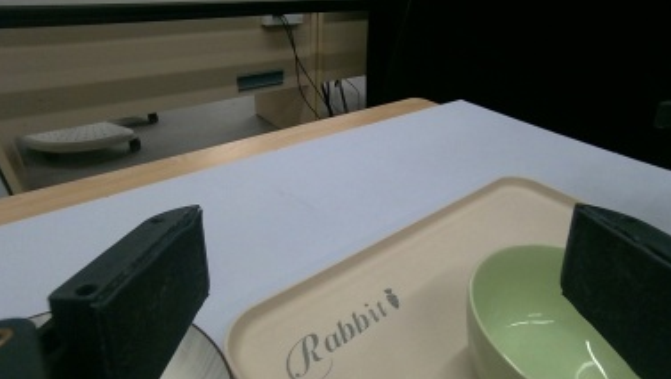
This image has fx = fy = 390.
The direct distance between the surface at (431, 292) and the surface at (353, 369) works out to 9 cm.
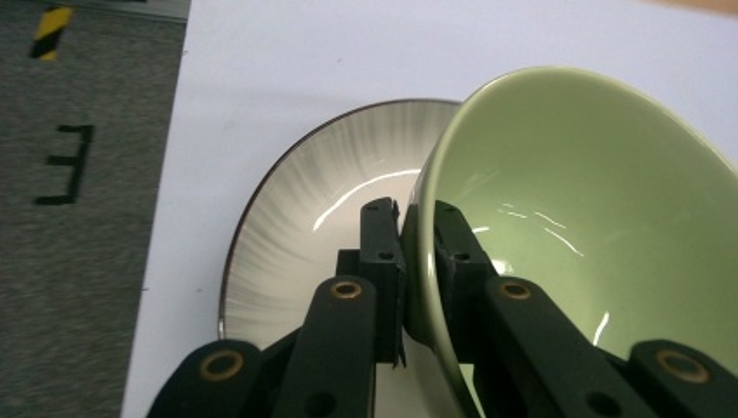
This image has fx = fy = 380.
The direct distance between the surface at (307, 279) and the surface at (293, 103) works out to 9 cm.
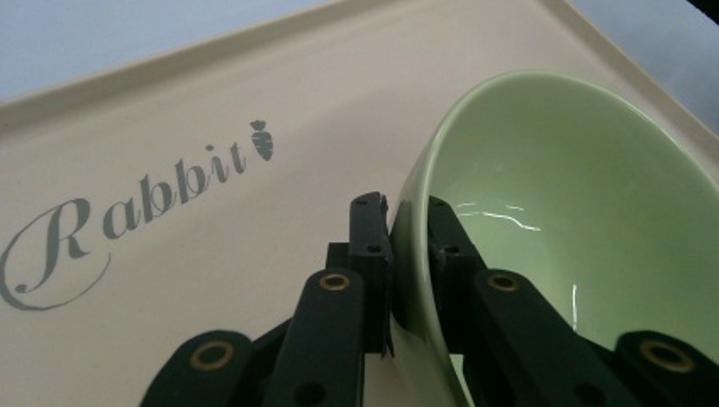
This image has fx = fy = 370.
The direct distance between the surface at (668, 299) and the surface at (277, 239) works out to 13 cm.
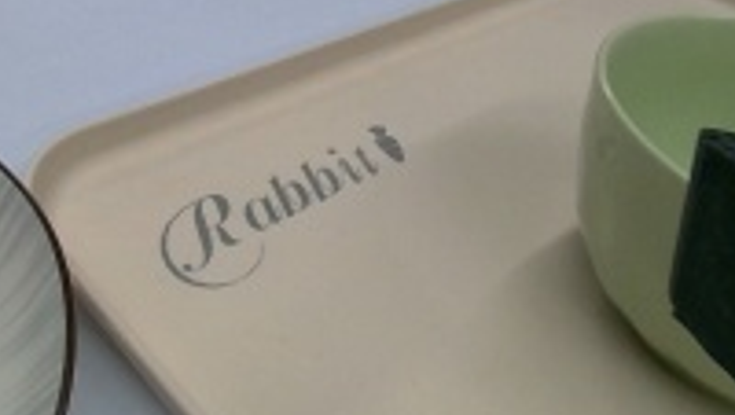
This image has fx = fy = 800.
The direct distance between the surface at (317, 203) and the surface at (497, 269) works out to 5 cm.
